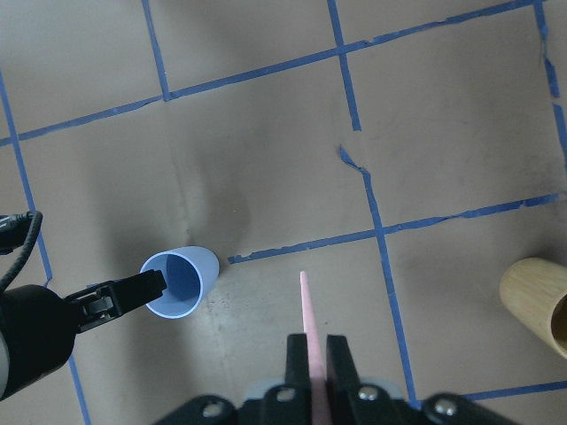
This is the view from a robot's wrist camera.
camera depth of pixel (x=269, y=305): 568 mm
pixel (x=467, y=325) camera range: 531 mm
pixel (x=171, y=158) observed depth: 569 mm
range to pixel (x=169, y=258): 533 mm
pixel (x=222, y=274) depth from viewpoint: 574 mm
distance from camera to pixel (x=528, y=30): 489 mm
